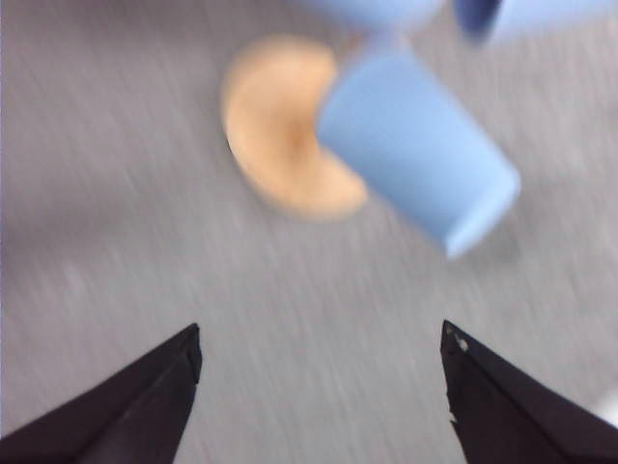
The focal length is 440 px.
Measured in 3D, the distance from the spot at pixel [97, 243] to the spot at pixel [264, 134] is 156 millimeters.
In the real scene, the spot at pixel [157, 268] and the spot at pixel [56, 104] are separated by 142 millimeters, point to point.
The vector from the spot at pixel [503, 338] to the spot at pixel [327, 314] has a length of 196 millimeters.
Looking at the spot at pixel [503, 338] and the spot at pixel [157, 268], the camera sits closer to the spot at pixel [157, 268].
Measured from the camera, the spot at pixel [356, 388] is 374 millimeters away.
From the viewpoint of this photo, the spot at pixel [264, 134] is 377 millimeters away.
